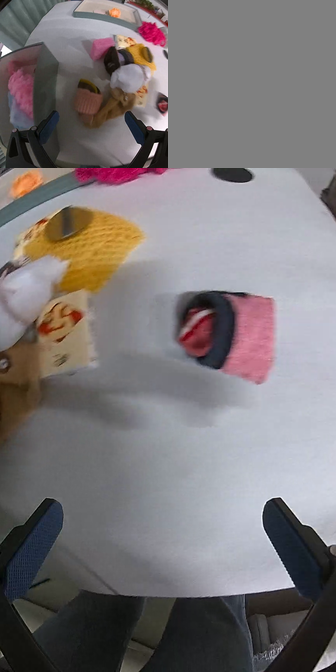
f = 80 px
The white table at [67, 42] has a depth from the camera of 22 centimeters.
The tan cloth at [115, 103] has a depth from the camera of 16 centimeters.
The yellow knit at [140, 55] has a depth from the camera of 17 centimeters.
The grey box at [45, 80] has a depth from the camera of 15 centimeters.
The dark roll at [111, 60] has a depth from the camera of 16 centimeters.
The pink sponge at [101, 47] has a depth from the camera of 15 centimeters.
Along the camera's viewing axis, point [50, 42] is 23 centimeters out.
